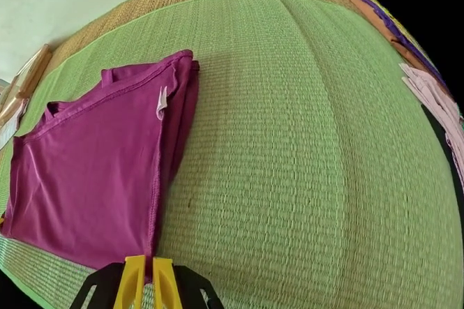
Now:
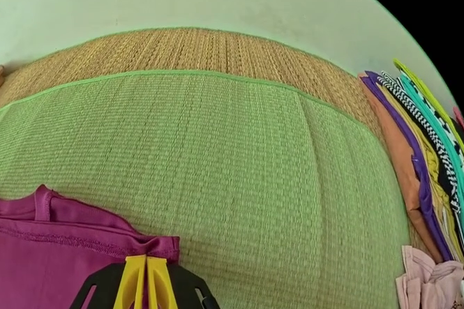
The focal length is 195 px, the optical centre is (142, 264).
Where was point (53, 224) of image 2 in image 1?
[113, 89]
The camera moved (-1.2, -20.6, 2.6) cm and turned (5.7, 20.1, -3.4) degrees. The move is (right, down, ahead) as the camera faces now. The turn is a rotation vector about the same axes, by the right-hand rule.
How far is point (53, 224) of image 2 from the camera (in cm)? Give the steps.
Match in image 1: (113, 89)
Lens distortion: too large to triangulate
Estimated depth ≈ 19.9 cm
